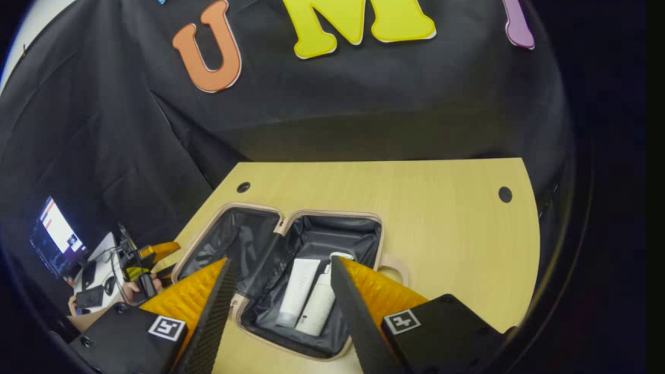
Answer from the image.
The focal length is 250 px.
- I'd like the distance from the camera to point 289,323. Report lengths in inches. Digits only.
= 15.9
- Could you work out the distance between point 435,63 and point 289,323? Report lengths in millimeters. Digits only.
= 723
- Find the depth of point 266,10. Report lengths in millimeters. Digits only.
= 483
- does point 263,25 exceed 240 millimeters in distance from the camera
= yes
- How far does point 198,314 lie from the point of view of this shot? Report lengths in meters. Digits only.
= 0.080
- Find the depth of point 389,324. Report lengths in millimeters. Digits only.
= 79
